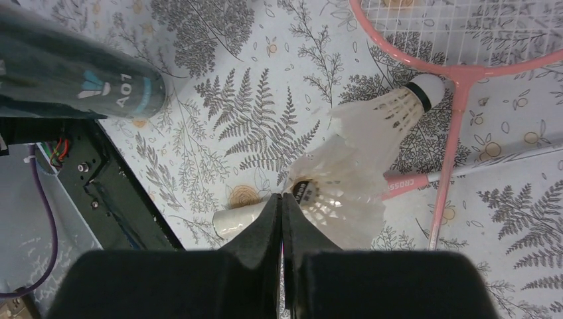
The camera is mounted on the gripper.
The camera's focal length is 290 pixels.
camera-nearest of the spot at pixel (107, 130) and the spot at pixel (386, 112): the spot at pixel (386, 112)
camera-nearest of the spot at pixel (184, 246) and the spot at pixel (358, 104): the spot at pixel (358, 104)
measured depth of the spot at pixel (409, 35): 0.225 m
range to the spot at pixel (486, 237): 0.228 m
sensor-to-spot at pixel (307, 41) distance: 0.257 m
